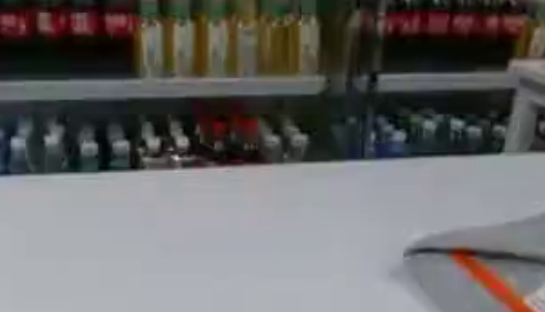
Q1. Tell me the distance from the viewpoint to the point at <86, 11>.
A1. Approximately 124.5 centimeters.

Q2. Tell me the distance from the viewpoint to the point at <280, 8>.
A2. Approximately 137.5 centimeters.

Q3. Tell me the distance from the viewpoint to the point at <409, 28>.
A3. Approximately 148.2 centimeters.

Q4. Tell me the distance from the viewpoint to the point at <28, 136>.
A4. Approximately 131.4 centimeters.

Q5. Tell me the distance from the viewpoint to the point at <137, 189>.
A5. Approximately 55.8 centimeters.

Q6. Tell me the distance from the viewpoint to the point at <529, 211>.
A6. Approximately 57.0 centimeters.

